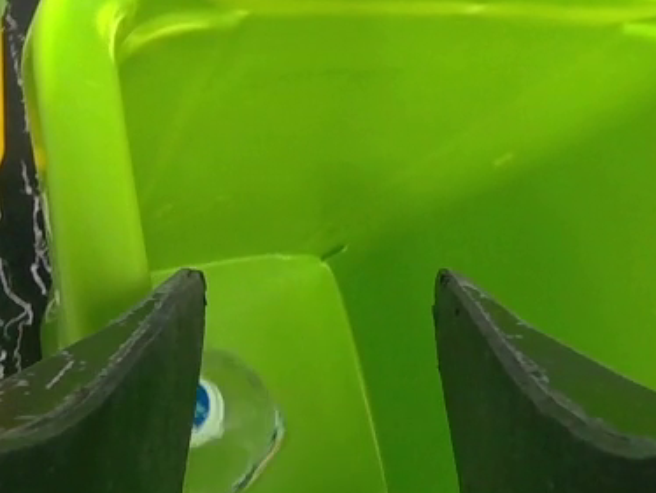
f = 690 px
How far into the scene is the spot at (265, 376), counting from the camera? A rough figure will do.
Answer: 54cm
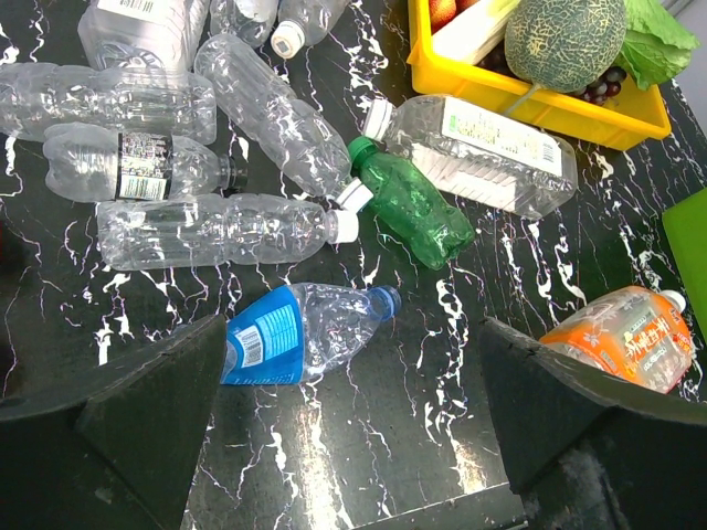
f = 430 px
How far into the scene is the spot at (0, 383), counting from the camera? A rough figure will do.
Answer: 31cm
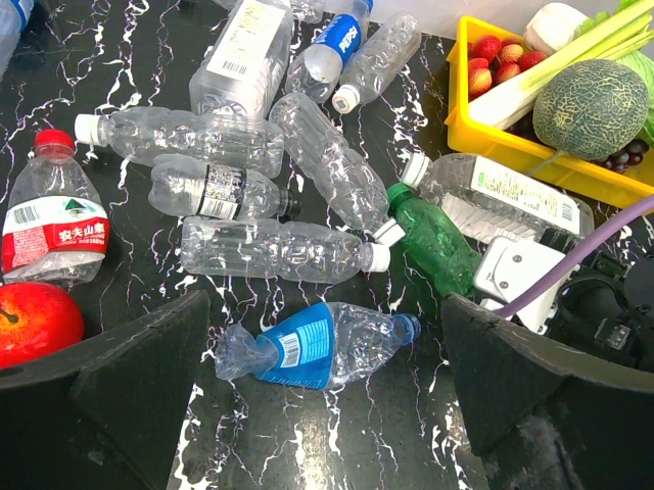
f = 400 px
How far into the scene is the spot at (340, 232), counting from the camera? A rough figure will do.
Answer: 42cm
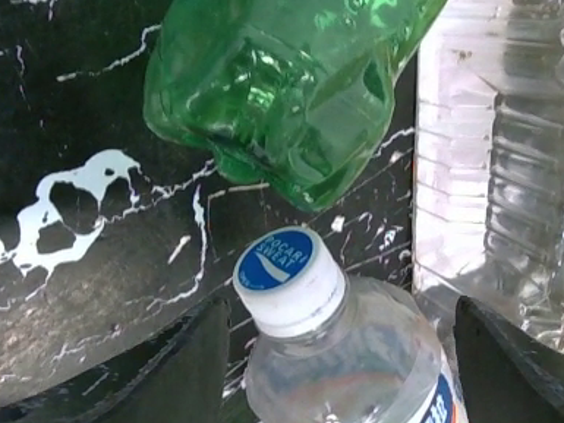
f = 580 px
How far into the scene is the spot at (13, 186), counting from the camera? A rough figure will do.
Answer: 16cm
